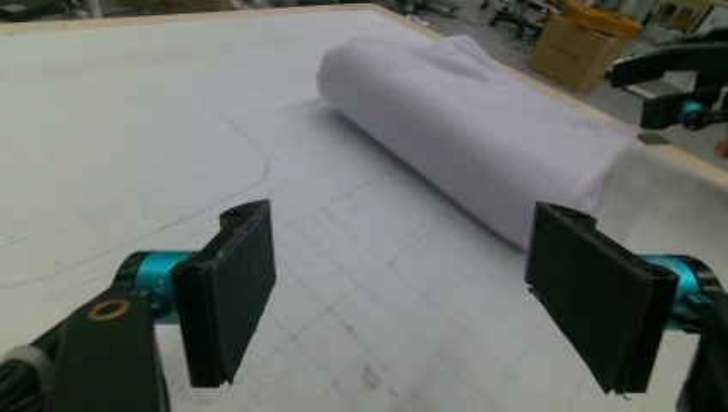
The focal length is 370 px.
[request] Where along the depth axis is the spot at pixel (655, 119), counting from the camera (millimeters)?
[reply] Approximately 261 mm.
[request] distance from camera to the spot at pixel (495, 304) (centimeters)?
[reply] Approximately 18.1 cm.
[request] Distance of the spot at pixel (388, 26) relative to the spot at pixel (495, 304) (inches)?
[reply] Approximately 16.1 in.
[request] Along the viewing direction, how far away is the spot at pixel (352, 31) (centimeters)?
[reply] Approximately 43.2 cm.
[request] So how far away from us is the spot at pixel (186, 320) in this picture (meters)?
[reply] Approximately 0.066 m.
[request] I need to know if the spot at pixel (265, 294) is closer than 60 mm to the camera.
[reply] Nope.
